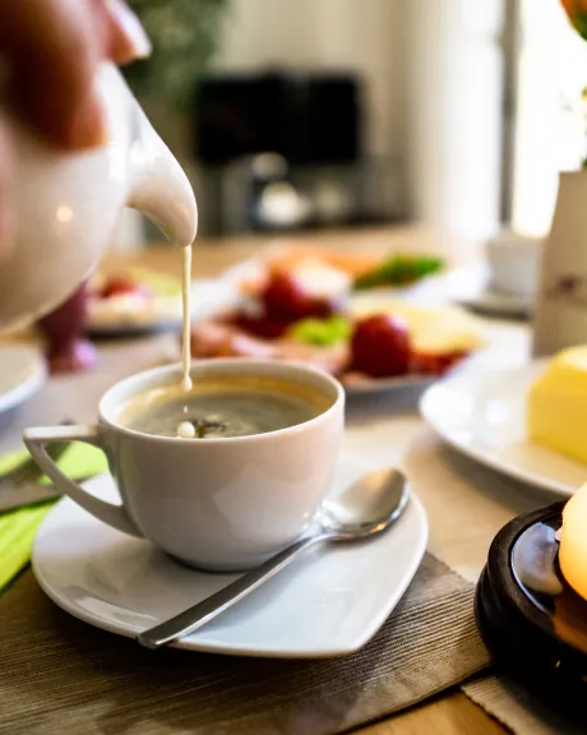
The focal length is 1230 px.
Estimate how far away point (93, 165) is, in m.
0.399
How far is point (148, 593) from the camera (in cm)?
48.2
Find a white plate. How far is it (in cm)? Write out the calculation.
Location: (252, 625)
Endpoints: (33, 568), (401, 595)
Size in pixels = √((401 − 33)² + (595 − 568)²) = 369 px
True size ≈ 14.5 cm
Depth = focal length × true size / size in pixels = 1230 × 14.5 / 369 = 48.3 cm
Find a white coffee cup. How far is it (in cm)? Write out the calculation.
Location: (208, 474)
Endpoints: (47, 474), (333, 471)
Size in pixels = √((333 − 47)² + (474 − 471)²) = 286 px
True size ≈ 11.3 cm
Depth = focal length × true size / size in pixels = 1230 × 11.3 / 286 = 48.6 cm
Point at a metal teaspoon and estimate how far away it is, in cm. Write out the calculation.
Location: (333, 526)
Endpoints: (144, 646), (405, 480)
Size in pixels = √((405 − 144)² + (646 − 480)²) = 309 px
True size ≈ 13.0 cm
Depth = focal length × true size / size in pixels = 1230 × 13.0 / 309 = 51.7 cm
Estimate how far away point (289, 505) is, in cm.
48.9
